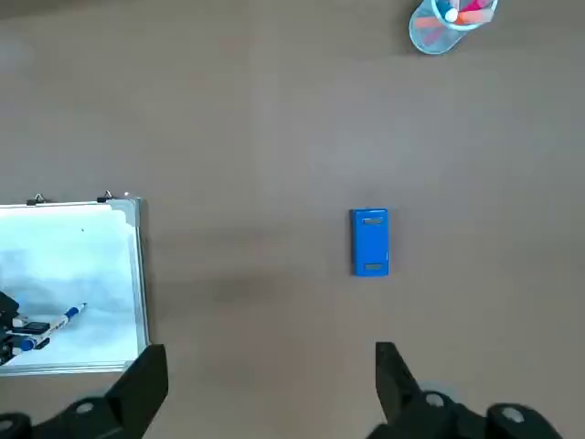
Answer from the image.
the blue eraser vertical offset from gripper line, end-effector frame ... up by 4 mm
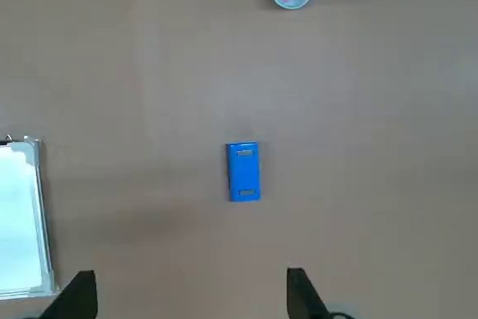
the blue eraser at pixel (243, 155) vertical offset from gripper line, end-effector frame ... up by 8 mm
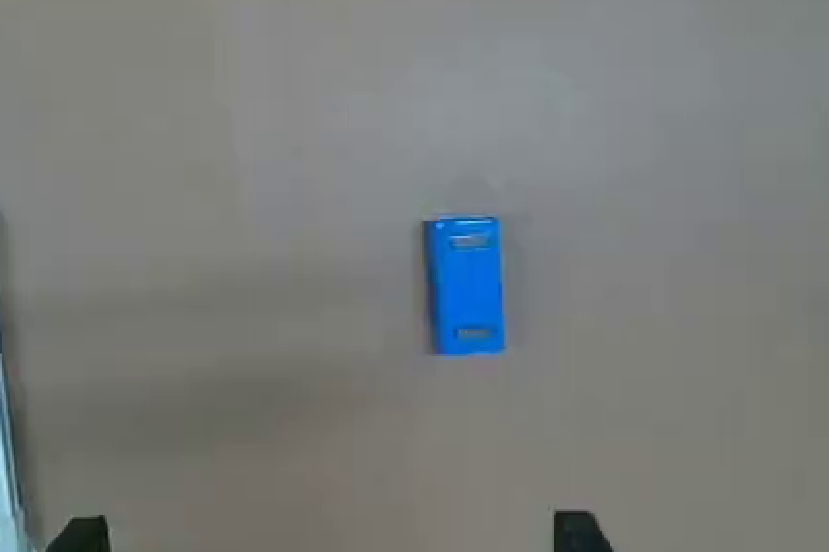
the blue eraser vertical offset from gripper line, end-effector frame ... up by 14 mm
